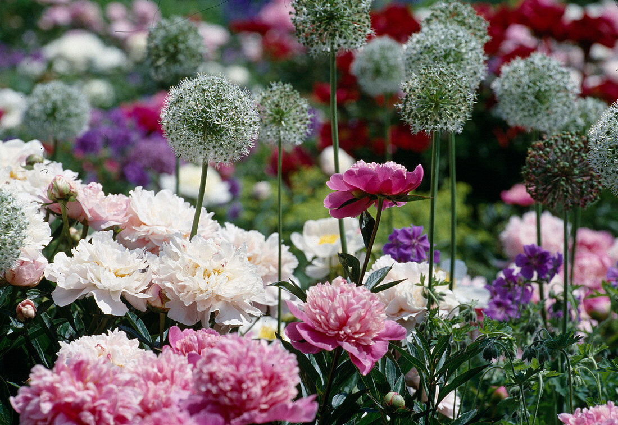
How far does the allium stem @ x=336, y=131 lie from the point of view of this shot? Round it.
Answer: 112 cm
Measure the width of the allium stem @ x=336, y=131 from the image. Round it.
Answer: 1 cm
